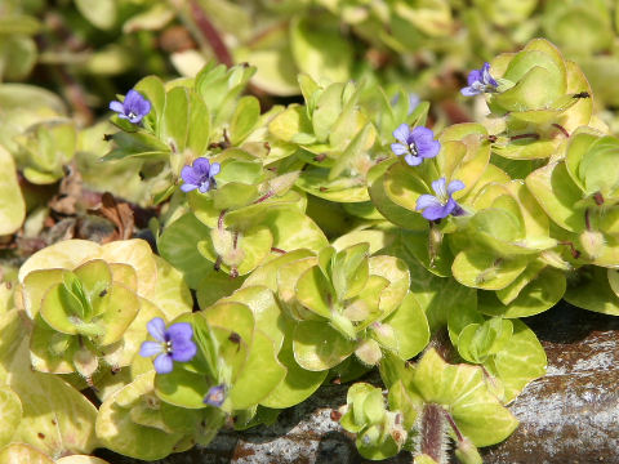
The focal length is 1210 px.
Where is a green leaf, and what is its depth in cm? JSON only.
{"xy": [464, 398], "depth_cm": 22.2}
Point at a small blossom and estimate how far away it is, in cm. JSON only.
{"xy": [169, 344], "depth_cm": 20.7}
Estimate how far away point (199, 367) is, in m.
0.21
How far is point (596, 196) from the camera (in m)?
0.22
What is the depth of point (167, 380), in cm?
21.3
